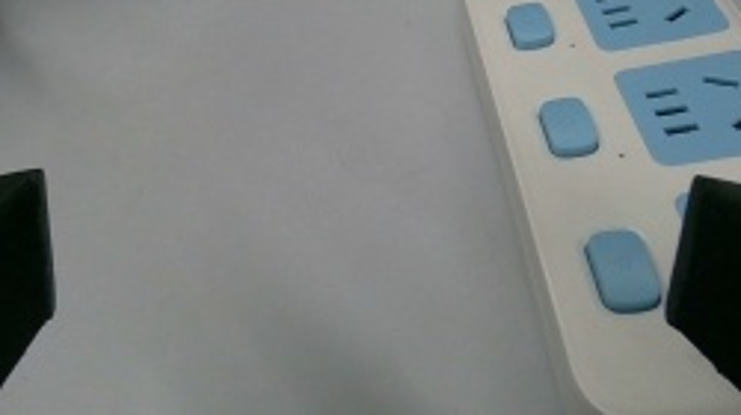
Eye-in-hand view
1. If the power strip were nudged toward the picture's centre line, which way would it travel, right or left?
Left
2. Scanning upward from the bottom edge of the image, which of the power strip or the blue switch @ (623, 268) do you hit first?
The blue switch
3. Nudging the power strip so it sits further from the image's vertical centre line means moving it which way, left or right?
Right
